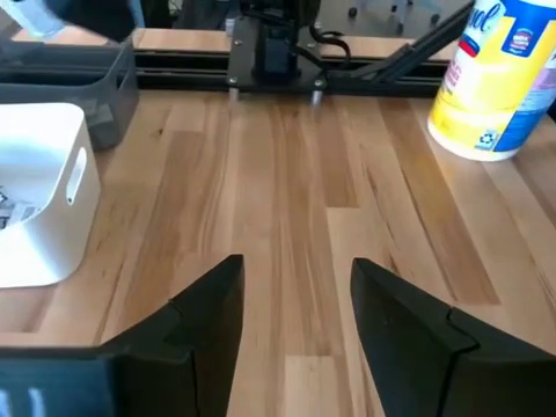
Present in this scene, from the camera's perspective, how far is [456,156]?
1.422ft

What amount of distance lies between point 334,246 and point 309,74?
263 mm

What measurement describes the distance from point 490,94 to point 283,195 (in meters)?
0.228

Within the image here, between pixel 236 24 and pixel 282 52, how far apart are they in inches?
6.07

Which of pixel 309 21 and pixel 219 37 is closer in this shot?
pixel 309 21

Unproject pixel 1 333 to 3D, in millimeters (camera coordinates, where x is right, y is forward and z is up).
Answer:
(-199, 263, -90)

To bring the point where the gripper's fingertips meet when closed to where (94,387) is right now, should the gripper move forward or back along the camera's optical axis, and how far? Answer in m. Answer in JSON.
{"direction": "back", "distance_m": 0.075}

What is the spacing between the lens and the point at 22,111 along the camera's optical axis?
0.311 m

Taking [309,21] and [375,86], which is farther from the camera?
[375,86]

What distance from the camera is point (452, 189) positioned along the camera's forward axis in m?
0.395

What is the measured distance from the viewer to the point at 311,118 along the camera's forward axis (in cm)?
47.1

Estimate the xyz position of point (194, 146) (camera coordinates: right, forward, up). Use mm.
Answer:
(-94, 420, 69)

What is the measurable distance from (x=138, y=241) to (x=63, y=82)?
293 millimetres

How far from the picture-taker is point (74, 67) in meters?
0.476

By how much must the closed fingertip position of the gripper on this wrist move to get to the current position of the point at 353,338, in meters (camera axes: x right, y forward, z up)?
(0.048, 0.167, -0.076)

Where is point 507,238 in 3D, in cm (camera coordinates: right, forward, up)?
(21.5, 35.2, -2.8)

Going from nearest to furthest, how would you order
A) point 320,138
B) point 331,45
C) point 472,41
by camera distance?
point 472,41 → point 320,138 → point 331,45

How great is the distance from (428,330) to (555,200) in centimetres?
41.6

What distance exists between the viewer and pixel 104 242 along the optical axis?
32.3 cm

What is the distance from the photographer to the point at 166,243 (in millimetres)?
326

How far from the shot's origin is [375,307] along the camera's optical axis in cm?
9.0

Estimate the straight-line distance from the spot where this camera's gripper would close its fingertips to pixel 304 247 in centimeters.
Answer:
22.4

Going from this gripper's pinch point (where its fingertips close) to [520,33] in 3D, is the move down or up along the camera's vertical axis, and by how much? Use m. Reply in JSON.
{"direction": "up", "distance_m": 0.173}

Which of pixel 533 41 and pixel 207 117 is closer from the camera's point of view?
pixel 533 41

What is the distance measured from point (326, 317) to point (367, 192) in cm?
15.0

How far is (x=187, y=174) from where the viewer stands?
0.389 metres

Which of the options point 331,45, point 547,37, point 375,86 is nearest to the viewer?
point 547,37
